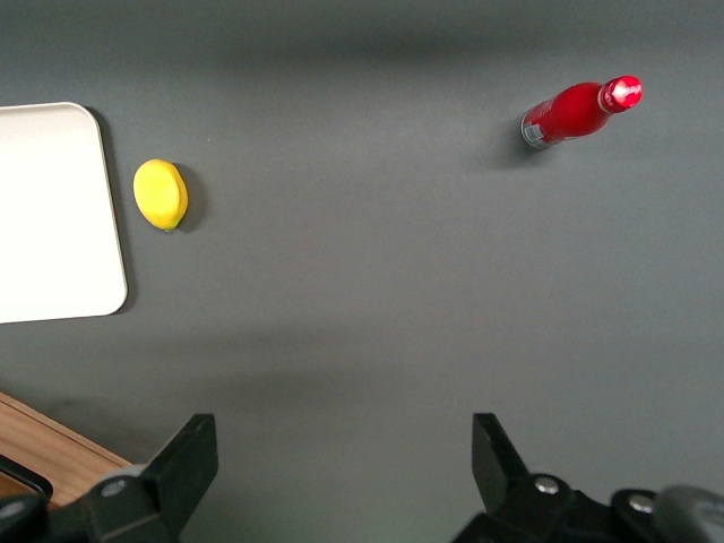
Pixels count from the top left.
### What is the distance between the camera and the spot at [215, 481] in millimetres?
625

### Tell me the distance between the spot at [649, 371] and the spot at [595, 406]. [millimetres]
90

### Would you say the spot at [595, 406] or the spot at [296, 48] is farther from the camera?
spot at [595, 406]

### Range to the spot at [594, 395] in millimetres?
614

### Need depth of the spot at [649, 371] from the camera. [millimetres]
610

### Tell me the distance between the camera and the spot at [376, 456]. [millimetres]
623

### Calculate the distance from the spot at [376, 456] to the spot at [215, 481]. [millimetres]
235

